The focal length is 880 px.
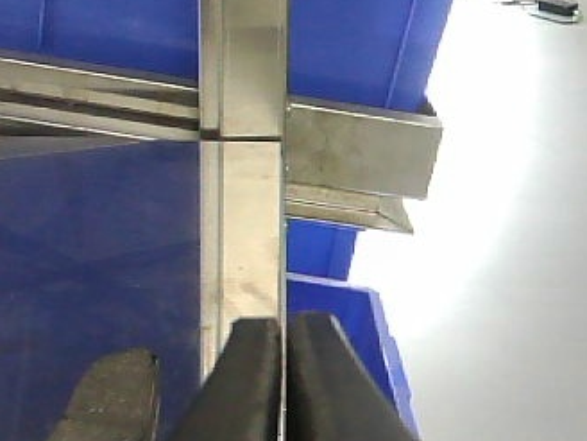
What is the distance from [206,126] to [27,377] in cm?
29.4

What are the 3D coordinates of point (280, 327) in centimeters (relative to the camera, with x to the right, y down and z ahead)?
(-0.2, 1.5, 12.5)

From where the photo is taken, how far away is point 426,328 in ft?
6.56

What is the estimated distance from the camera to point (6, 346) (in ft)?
1.33

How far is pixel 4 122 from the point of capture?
0.64 m

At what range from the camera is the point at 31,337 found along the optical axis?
1.349 ft

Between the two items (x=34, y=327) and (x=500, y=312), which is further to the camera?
(x=500, y=312)

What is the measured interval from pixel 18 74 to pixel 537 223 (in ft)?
6.54

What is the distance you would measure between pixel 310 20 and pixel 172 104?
134mm

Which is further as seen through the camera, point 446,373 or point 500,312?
point 500,312

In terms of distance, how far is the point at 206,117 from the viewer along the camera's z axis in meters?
0.64

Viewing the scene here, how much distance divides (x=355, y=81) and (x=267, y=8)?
154 mm

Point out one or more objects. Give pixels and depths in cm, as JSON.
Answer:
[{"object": "upright post", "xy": [244, 27], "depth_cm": 60.8}]

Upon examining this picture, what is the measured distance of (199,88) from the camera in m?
0.64

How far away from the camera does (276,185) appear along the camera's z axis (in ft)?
1.88

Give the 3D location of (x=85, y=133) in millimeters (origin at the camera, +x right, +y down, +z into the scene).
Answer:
(-154, -64, 649)

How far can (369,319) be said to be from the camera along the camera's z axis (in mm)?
1275

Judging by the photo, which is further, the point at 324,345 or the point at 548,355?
the point at 548,355
